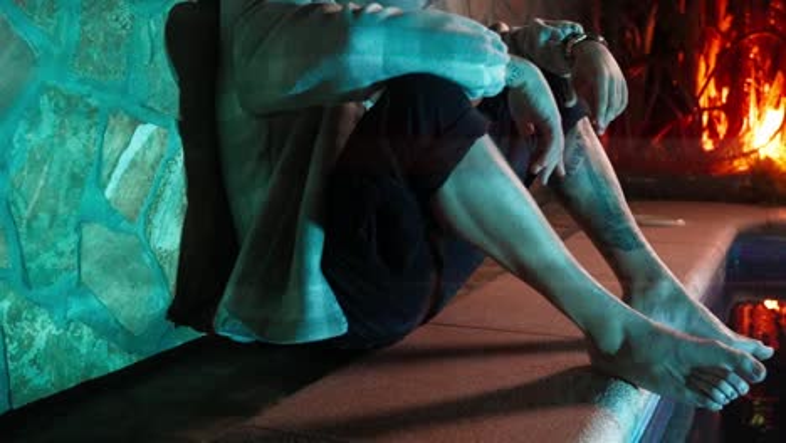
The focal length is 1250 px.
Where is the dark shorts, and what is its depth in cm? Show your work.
Location: (397, 198)
Edge pixels: (346, 346), (457, 88)
Apparent size = √((457 − 346)² + (346 − 88)²) = 281 px
Physical size ≈ 41.0 cm
Depth = focal length × physical size ÷ apparent size = 1250 × 41.0 ÷ 281 = 182.4 cm
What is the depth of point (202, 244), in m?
2.213
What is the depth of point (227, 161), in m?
2.155
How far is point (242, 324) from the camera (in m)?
1.999
